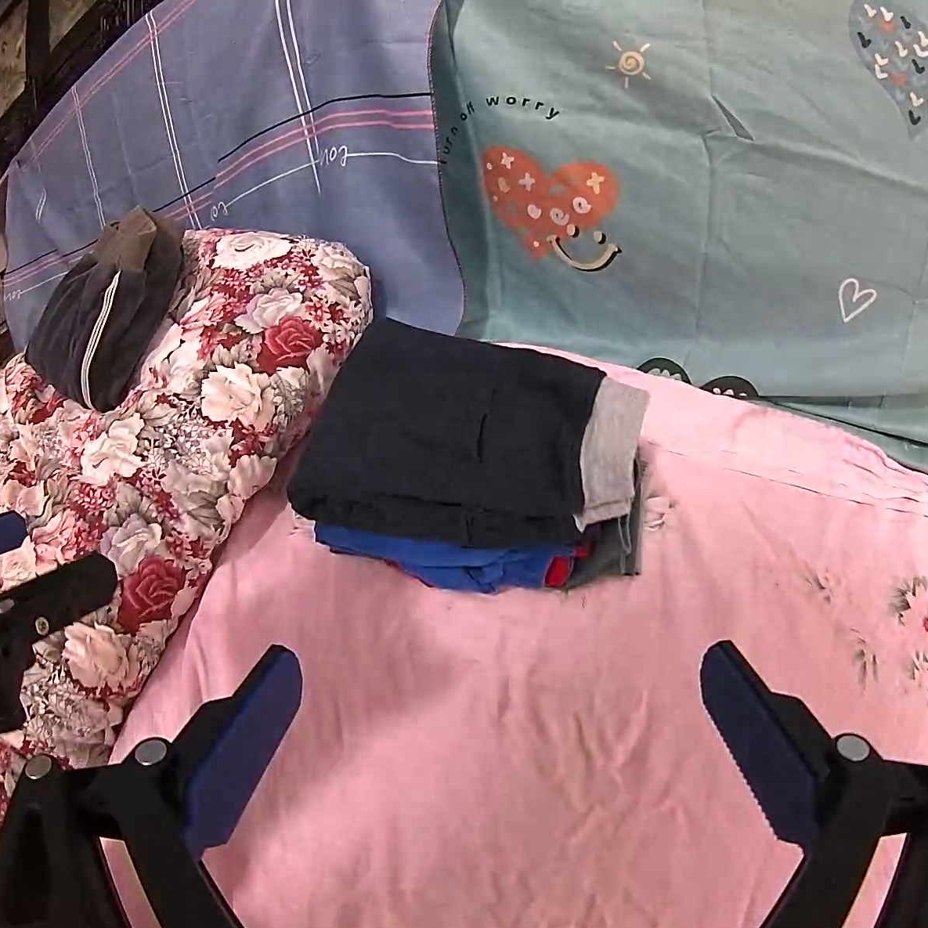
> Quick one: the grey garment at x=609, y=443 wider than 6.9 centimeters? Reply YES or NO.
NO
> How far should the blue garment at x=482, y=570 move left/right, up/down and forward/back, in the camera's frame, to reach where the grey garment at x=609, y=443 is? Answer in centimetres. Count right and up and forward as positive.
(+8.0, +8.3, -4.3)
